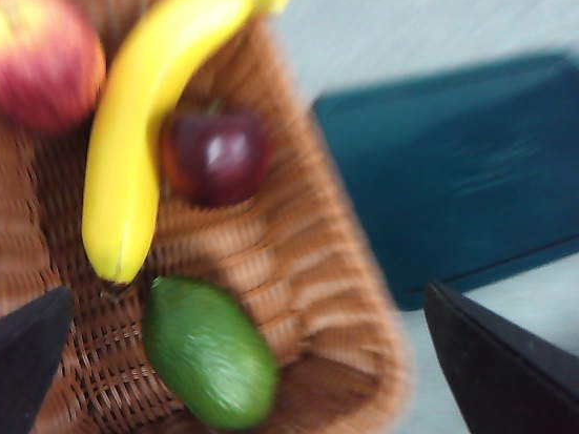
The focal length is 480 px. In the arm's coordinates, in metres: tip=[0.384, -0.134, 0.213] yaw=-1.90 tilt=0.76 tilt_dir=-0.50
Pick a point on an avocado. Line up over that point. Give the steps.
Avocado: at (208, 351)
Going straight down, the gripper lands at: (212, 337)
Offset right in the image ≈ -0.002 m
Offset up in the image ≈ -0.006 m
Image right, in the arm's axes = (cos(yaw), sin(yaw)) = (cos(-1.90), sin(-1.90)) = (-0.323, -0.946)
Image up, in the arm's axes = (-sin(yaw), cos(yaw)) = (0.946, -0.323)
Move = offset right × image right + offset up × image up = -0.002 × (-0.323, -0.946) + (-0.006) × (0.946, -0.323) = (-0.005, 0.004) m
New position = tip + move = (0.384, -0.134) + (-0.005, 0.004) = (0.379, -0.130) m
Distance to move = √((-0.005)² + 0.004²) = 0.006 m
Lined up before moving (within 0.02 m)? 0.006 < 0.02, so yes
